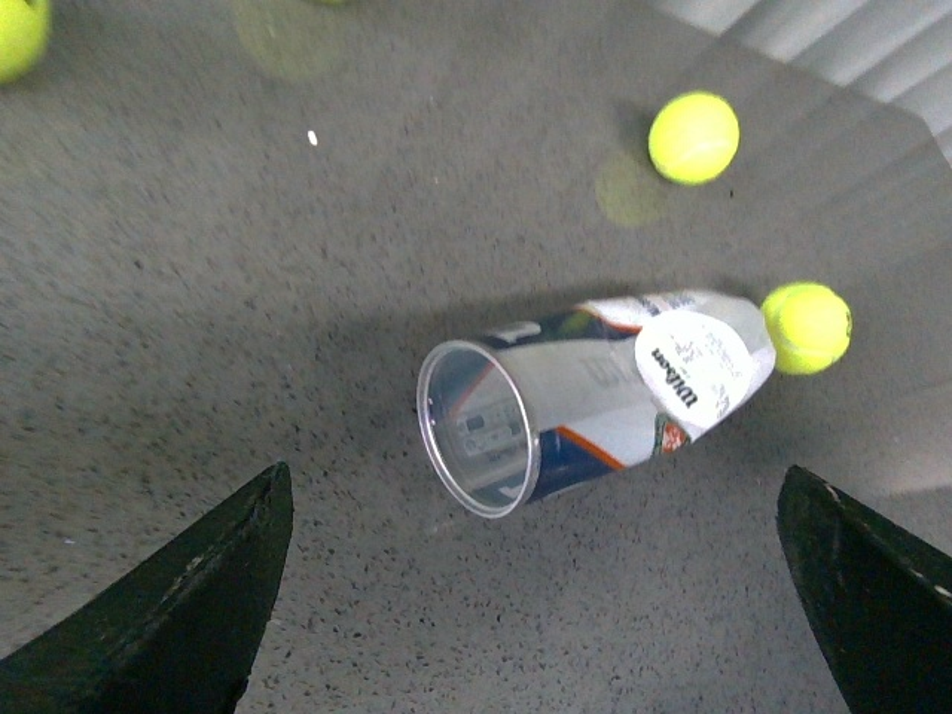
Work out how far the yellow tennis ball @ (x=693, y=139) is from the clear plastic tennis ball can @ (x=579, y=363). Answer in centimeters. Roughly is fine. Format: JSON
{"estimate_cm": 27}

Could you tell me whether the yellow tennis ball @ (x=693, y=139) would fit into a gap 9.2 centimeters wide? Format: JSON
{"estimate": true}

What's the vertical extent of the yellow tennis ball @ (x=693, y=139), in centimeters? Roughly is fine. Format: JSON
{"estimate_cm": 6}

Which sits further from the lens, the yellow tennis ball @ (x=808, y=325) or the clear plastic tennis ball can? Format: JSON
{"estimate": "yellow tennis ball"}

